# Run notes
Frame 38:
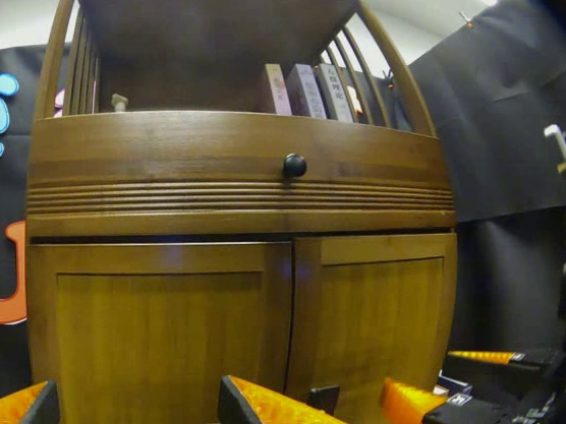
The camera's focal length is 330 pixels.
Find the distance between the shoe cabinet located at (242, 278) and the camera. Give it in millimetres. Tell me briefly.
The depth of the shoe cabinet located at (242, 278) is 297mm.

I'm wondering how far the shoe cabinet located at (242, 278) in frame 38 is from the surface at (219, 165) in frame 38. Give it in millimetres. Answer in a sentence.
In the real scene, the surface at (219, 165) in frame 38 and the shoe cabinet located at (242, 278) in frame 38 are separated by 122mm, point to point.

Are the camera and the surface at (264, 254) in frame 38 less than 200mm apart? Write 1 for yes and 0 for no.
0

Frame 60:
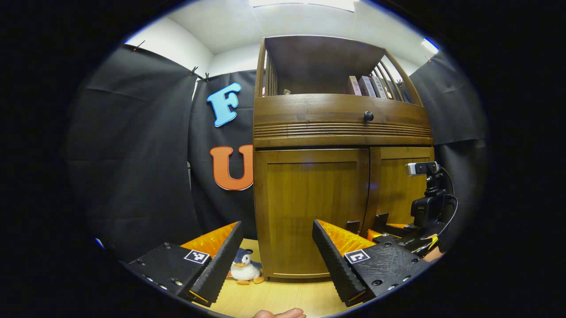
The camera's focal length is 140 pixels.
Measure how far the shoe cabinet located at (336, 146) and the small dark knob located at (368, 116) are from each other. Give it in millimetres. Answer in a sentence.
A straight line from the shoe cabinet located at (336, 146) to the small dark knob located at (368, 116) would be 113mm long.

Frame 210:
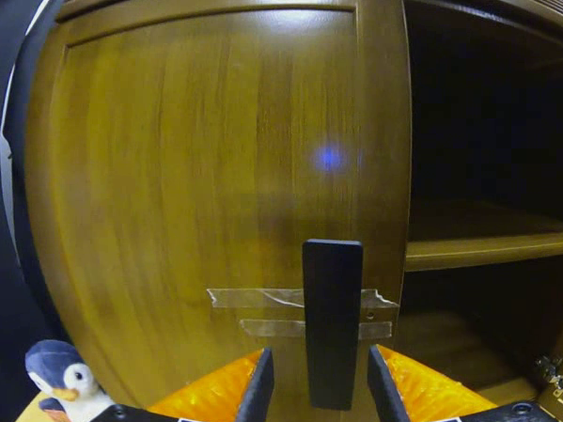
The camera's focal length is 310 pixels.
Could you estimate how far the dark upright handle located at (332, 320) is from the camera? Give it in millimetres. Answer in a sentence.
The dark upright handle located at (332, 320) lies at roughly 149mm from the camera.

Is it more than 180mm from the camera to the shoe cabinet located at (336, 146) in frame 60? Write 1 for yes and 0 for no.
1

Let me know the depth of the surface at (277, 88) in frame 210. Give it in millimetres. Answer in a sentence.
The range from the camera to the surface at (277, 88) in frame 210 is 153mm.

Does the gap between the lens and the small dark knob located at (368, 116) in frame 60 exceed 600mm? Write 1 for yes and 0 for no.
0

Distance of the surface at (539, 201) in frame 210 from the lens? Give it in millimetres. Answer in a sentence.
The picture puts the surface at (539, 201) in frame 210 at a depth of 283mm.

